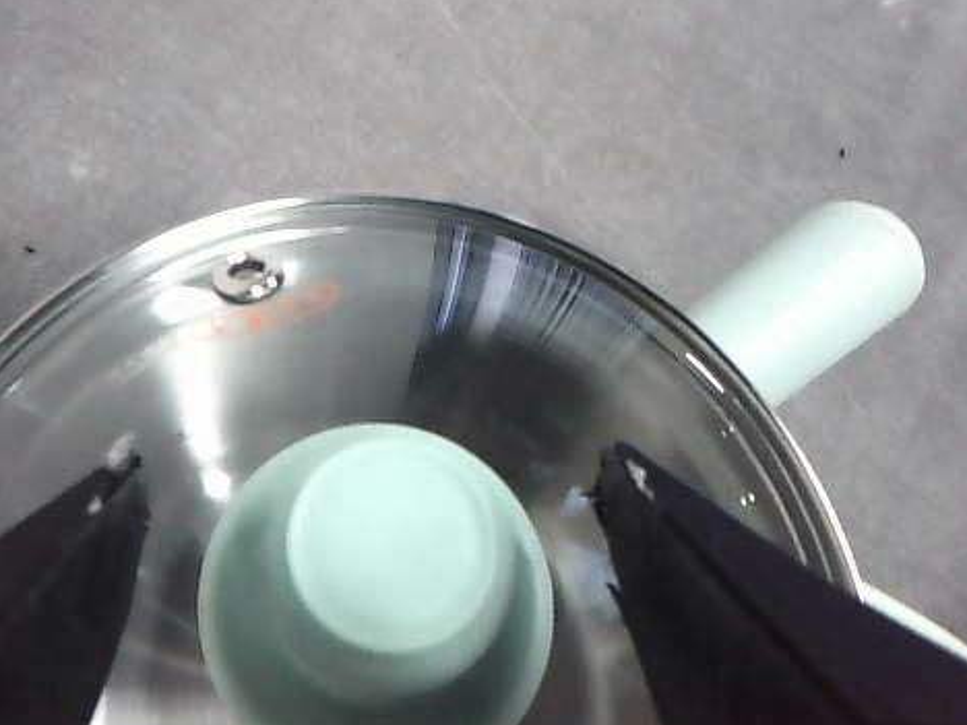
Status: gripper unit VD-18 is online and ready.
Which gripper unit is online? VD-18
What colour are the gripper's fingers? Black
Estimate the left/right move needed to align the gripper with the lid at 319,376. Left by 0.5 in
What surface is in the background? It's a plain, grey, slightly speckled surface.
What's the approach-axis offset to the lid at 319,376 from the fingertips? 2.3 in
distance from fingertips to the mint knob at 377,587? 0.7 in
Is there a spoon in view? No, there is no spoon in view.
